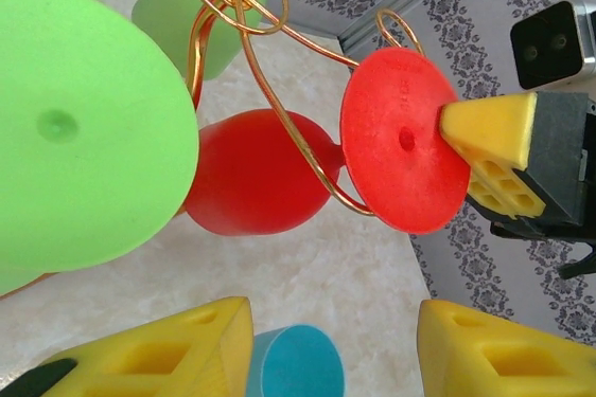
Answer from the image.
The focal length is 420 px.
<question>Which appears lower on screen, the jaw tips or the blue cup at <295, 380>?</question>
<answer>the blue cup at <295, 380></answer>
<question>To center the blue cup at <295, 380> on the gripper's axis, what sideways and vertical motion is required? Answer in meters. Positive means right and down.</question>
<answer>(-0.033, 0.246)</answer>
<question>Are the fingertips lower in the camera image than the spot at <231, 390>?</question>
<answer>no</answer>
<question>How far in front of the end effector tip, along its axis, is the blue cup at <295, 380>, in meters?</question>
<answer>0.167</answer>
